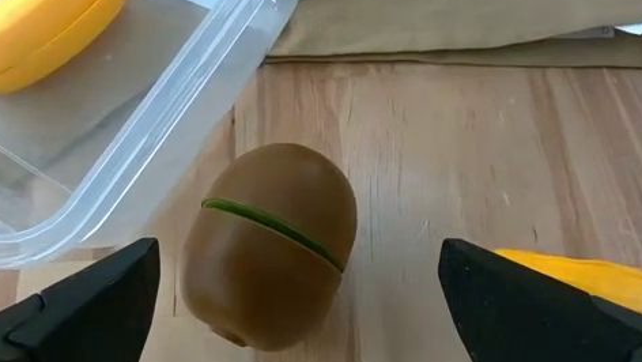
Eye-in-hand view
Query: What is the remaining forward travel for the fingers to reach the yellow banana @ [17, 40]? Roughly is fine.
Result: Approx. 9 cm.
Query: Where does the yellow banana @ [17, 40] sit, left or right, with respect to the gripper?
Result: Going by the photo, left.
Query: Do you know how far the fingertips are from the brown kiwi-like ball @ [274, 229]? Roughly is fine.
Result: About 2 cm from the brown kiwi-like ball @ [274, 229].
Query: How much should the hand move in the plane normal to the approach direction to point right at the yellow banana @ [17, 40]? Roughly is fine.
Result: In gripper coordinates, pointing the fingers straight at the yellow banana @ [17, 40] calls for a shift of 11 cm to the left and 5 cm up.
